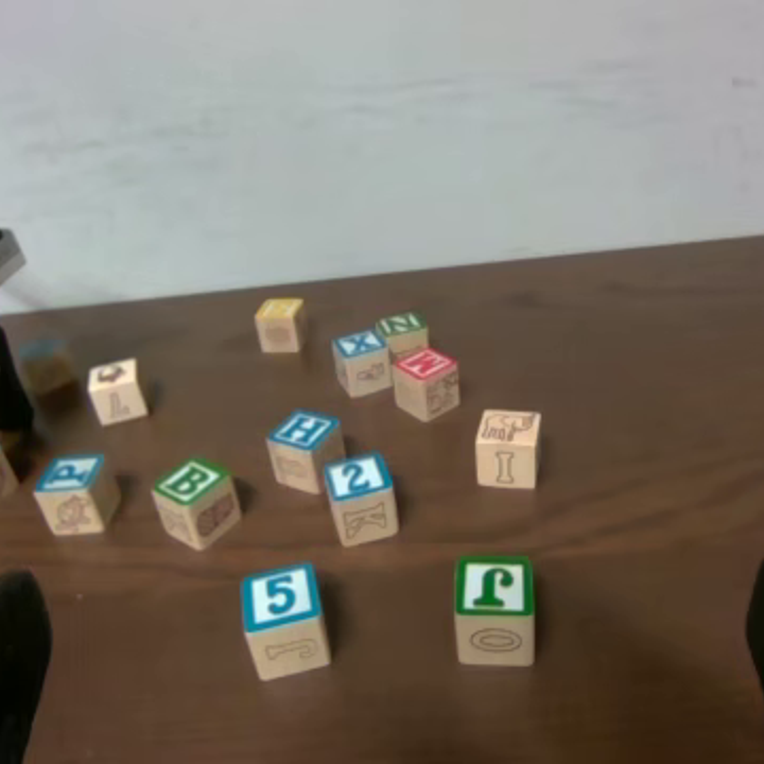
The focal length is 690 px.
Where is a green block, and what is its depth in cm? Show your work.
Position in the image: (493, 580)
Endpoints: (457, 585), (531, 585)
Size in the image = 531 − 457 = 74 px
Actual size ≈ 2.9 cm
Depth = focal length × actual size / size in the image = 690 × 2.9 / 74 = 27.0 cm
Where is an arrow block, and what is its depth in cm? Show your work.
Position in the image: (111, 383)
Endpoints: (108, 363), (123, 421)
Size in the image = √((123 − 108)² + (421 − 363)²) = 60 px
Actual size ≈ 3.9 cm
Depth = focal length × actual size / size in the image = 690 × 3.9 / 60 = 44.9 cm
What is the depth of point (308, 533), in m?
0.349
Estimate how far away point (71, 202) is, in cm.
58.8
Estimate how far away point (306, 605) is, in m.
0.269
